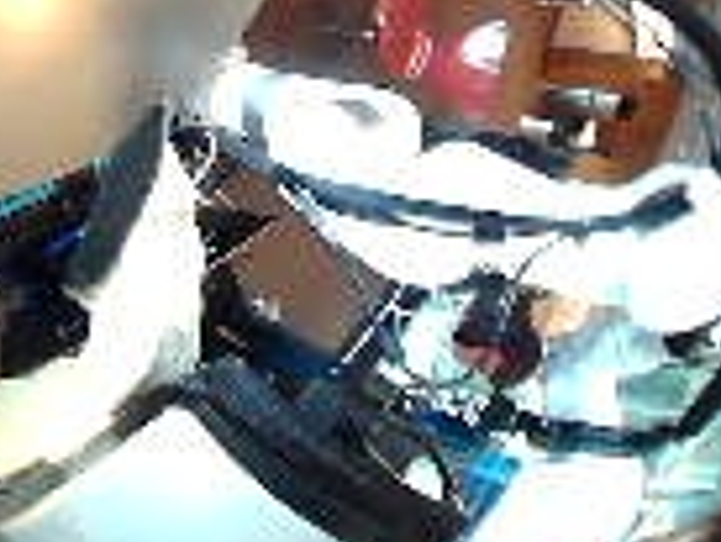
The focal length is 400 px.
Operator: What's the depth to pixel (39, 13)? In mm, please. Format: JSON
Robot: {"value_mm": 235}
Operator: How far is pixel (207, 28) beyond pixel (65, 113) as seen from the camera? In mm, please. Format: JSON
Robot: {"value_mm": 67}
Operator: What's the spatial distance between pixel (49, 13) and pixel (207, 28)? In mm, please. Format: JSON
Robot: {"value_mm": 189}
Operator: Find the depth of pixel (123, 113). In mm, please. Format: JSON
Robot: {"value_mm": 364}
